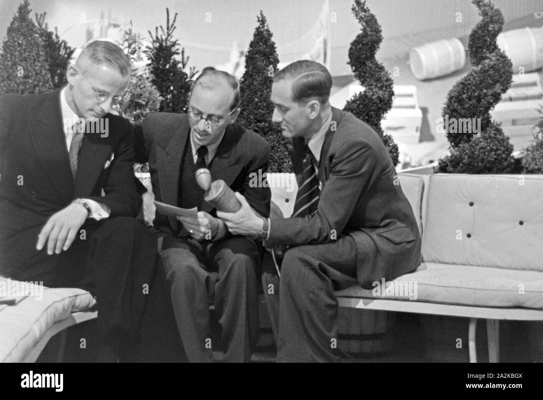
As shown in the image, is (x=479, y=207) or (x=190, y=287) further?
(x=479, y=207)

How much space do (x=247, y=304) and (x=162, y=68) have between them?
2.56 metres

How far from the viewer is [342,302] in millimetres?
3119

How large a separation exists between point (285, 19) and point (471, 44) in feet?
5.26

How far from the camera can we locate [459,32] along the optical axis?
5.59 m

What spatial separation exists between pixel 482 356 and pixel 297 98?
1840 mm

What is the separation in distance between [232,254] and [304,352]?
1.85 feet

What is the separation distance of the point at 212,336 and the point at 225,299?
0.66 m

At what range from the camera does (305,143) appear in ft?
10.9

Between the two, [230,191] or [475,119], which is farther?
[475,119]

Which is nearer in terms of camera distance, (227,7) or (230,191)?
(230,191)

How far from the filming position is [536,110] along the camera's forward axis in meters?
5.32

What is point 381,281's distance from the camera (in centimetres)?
309

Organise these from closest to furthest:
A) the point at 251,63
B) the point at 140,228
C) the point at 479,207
the point at 140,228 → the point at 479,207 → the point at 251,63

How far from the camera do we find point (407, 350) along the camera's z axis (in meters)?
3.67

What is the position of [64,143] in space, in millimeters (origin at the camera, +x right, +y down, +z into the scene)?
(-971, -266, 2967)

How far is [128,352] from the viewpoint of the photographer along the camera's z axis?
2855 mm

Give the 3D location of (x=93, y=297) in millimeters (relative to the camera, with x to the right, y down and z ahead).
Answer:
(-811, 444, 2889)

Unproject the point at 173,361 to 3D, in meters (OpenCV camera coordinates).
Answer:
(-0.46, 0.75, 2.94)

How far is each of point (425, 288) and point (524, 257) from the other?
795mm

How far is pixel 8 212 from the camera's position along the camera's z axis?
9.55ft

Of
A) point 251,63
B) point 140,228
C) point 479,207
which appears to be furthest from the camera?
point 251,63

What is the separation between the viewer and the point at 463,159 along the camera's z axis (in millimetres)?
4973
